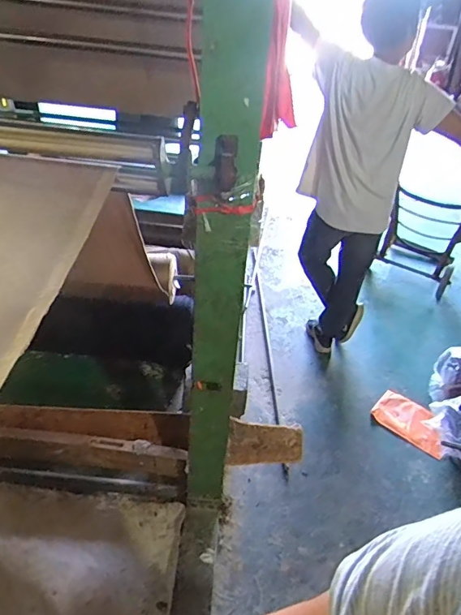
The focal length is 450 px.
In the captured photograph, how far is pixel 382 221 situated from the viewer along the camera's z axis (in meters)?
2.34

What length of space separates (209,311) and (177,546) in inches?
37.10

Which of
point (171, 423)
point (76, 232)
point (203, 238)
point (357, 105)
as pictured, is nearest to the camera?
point (76, 232)

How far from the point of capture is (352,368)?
8.428 ft

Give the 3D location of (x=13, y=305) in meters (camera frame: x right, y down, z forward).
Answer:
(-0.296, -0.003, 0.616)

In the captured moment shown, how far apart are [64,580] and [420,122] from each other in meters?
2.15

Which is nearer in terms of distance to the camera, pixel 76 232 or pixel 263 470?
pixel 76 232

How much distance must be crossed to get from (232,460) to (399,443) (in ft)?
2.82

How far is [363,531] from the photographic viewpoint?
1713mm

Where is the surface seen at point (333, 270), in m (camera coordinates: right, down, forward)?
(0.578, -0.206, 2.524)

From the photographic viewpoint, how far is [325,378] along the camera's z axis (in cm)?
243.9

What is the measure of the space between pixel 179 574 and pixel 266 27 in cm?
153.3

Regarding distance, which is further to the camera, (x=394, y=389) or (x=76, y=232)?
(x=394, y=389)

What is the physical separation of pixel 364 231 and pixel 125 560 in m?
1.84

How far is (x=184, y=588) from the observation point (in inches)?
56.57

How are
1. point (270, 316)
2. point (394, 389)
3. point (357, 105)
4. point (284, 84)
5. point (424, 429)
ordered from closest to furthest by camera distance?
point (284, 84), point (357, 105), point (424, 429), point (394, 389), point (270, 316)

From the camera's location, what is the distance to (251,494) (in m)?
1.83

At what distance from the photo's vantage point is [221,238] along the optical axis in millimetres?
1028

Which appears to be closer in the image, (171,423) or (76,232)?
(76,232)

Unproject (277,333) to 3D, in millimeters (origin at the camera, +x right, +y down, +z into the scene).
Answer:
(292, 162, 2773)

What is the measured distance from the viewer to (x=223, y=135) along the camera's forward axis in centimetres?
88.6

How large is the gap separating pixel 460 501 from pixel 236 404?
96.9 centimetres

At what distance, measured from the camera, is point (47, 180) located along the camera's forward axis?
86.9 cm
